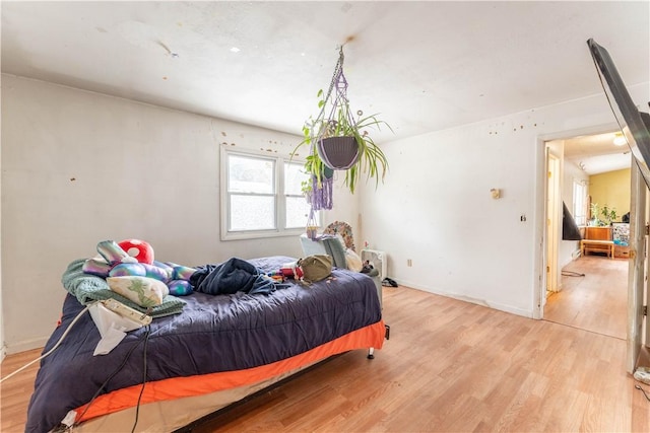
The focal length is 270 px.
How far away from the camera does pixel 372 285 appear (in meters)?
2.27

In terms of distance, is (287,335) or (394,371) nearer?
(287,335)

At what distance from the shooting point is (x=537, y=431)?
155 centimetres

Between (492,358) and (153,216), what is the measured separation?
3.56 meters

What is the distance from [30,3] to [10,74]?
131cm

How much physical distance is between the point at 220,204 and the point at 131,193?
93 cm

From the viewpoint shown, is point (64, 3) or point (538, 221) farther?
point (538, 221)

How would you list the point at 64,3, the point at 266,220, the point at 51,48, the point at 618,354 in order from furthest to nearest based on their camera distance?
the point at 266,220 > the point at 618,354 > the point at 51,48 > the point at 64,3

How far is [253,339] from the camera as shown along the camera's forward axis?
157 cm

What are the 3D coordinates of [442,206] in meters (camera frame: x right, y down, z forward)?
(1.69, -0.15, 3.92)

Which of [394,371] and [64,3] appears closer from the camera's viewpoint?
[64,3]

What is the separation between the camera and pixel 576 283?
177 inches

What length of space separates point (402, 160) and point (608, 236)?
21.4 ft

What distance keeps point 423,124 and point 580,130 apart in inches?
63.2

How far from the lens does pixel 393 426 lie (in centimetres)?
159

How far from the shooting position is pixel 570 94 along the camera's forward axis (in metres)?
2.70

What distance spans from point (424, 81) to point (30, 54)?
3.09m

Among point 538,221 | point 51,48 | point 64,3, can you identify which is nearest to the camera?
point 64,3

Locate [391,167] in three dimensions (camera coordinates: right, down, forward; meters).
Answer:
(1.12, -0.82, 4.60)

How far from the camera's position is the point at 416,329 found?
2.84m

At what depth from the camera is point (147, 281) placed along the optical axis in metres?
1.54

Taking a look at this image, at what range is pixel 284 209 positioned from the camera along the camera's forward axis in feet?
13.4

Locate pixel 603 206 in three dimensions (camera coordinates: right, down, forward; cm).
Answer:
(808, -29, 790)
